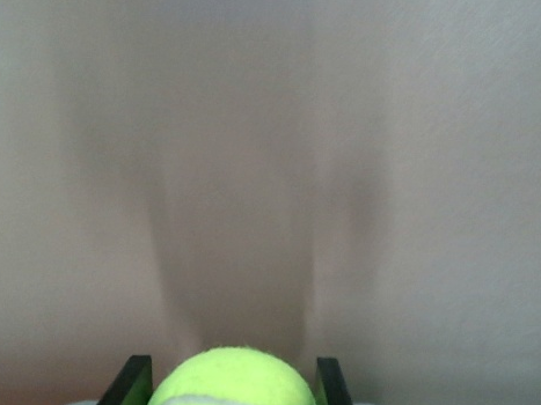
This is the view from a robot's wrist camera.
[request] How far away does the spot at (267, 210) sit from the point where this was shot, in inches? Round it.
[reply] About 7 inches from the camera.
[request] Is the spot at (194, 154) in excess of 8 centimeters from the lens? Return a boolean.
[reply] true
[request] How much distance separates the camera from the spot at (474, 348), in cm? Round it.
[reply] Roughly 17 centimeters.
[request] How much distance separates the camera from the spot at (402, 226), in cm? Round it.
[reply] Estimated at 17 centimeters.
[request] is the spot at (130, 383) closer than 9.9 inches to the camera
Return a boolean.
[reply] true
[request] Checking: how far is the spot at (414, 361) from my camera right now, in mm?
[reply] 179 millimeters.
